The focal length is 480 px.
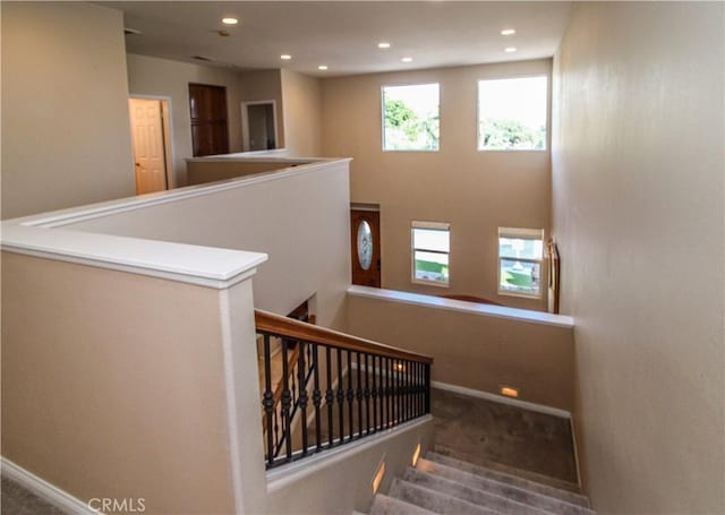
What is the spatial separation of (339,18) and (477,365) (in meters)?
4.26

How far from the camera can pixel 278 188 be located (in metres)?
4.58

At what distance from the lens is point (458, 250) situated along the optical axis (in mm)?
9078

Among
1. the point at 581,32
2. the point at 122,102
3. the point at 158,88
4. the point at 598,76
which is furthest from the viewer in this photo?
the point at 158,88

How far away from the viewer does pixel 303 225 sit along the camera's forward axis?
5.10 meters

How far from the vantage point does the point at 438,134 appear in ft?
29.3

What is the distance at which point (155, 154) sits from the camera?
7586 mm

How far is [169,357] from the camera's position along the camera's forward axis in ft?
4.55

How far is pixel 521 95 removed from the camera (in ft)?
27.1

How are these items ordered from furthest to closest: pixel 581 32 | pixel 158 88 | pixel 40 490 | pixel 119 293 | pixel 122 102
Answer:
pixel 158 88
pixel 122 102
pixel 581 32
pixel 40 490
pixel 119 293

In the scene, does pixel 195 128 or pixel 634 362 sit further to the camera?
pixel 195 128

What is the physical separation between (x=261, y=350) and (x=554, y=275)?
13.5ft

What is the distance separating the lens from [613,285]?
250 cm

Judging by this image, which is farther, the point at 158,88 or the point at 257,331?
the point at 158,88

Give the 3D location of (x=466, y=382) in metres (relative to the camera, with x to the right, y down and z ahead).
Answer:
(1.30, 1.57, 6.05)

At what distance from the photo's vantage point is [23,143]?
3.96 metres

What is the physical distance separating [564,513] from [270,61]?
717cm

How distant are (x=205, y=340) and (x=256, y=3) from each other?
13.6 feet

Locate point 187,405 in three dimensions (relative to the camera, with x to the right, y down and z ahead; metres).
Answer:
(-0.51, 0.43, 1.40)

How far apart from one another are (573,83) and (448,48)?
2.60 metres

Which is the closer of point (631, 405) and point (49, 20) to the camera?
point (631, 405)

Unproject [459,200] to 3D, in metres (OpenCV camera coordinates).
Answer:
(1.79, -1.05, 8.90)

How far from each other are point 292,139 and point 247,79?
4.35 feet
